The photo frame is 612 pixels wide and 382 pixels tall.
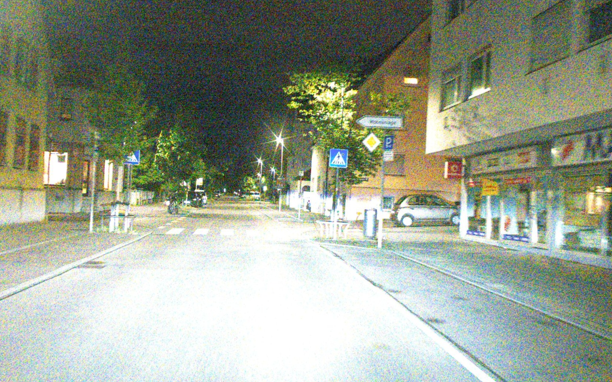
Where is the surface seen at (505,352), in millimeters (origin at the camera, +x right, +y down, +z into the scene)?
(1983, 1536, 6483)

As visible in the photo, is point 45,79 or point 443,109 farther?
point 45,79

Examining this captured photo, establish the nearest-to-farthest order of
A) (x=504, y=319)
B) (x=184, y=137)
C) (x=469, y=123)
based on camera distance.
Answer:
(x=504, y=319) < (x=469, y=123) < (x=184, y=137)

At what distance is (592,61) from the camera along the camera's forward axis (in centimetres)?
1359

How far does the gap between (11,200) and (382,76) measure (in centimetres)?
2371

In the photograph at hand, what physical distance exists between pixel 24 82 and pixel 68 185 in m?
14.7

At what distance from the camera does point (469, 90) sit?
20778 millimetres

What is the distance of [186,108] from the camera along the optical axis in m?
45.8

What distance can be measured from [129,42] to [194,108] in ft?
78.5

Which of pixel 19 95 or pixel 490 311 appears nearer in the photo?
pixel 490 311

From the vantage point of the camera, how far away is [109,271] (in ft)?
39.7

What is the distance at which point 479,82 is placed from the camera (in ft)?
66.4

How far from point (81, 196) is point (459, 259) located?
2734 centimetres

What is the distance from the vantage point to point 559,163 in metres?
17.3

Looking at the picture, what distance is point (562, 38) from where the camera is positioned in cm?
1502

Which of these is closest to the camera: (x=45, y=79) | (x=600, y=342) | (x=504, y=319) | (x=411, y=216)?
(x=600, y=342)

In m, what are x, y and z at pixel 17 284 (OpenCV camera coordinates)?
(-4.46, 1.39, 9.86)

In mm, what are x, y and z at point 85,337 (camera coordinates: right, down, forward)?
(-2285, 1453, 6626)

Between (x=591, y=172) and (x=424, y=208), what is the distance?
581 inches

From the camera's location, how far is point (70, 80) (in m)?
37.5

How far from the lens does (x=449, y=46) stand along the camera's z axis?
2267 centimetres

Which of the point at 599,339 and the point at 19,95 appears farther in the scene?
the point at 19,95

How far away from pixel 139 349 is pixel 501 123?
14064 mm
